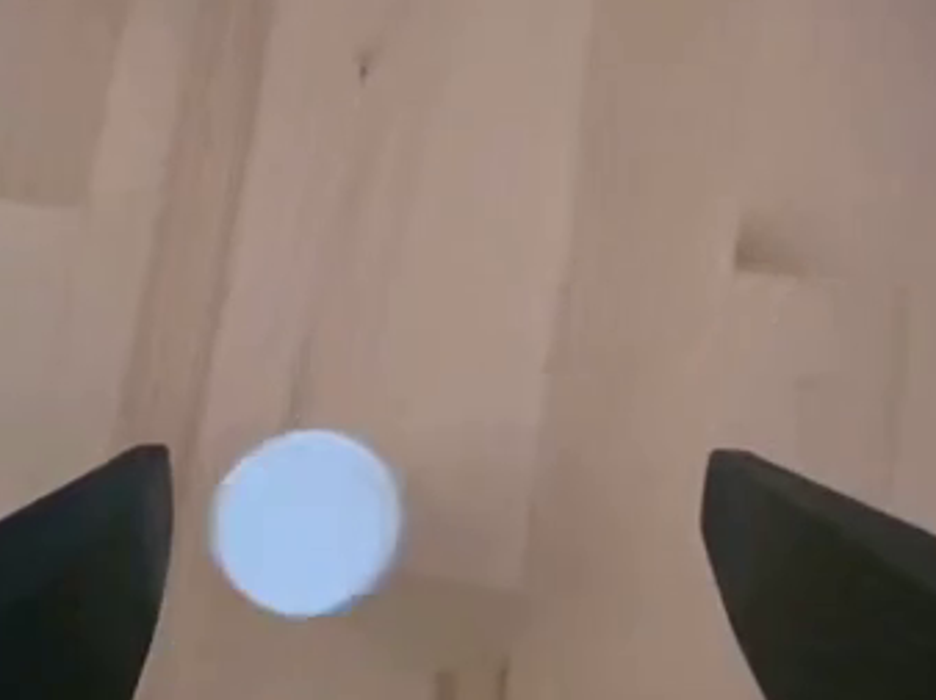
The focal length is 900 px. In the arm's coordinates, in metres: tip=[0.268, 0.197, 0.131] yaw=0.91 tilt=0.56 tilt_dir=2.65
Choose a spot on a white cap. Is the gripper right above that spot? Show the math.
White cap: pixel (306, 510)
Spot straight below the gripper: (443, 504)
Error right in the image ≈ -0.028 m
Error up in the image ≈ -0.001 m
Image right, in the arm's axes = (cos(yaw), sin(yaw)) = (cos(0.91), sin(0.91)) = (0.614, 0.790)
Image up, in the arm's axes = (-sin(yaw), cos(yaw)) = (-0.790, 0.614)
Move = error right × image right + error up × image up = -0.028 × (0.614, 0.790) + (-0.001) × (-0.790, 0.614) = (-0.016, -0.023) m
Target = tip + move = (0.268, 0.197) + (-0.016, -0.023) = (0.252, 0.174) m
Distance to move = √((-0.016)² + (-0.023)²) = 0.028 m
Lined up (within 0.02 m)? 0.028 ≥ 0.02, so no
